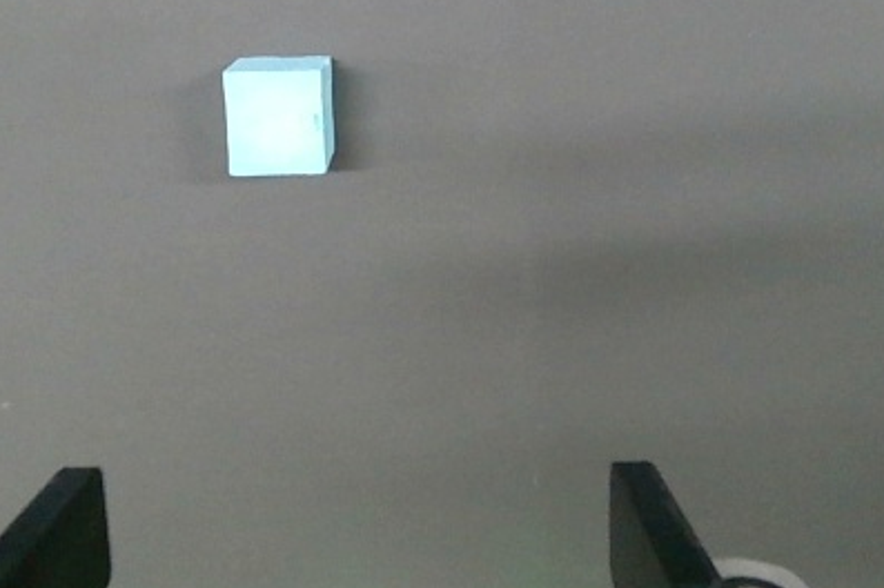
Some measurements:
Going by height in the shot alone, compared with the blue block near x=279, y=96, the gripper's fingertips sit lower.
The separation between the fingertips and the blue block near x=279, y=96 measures 13.2in.
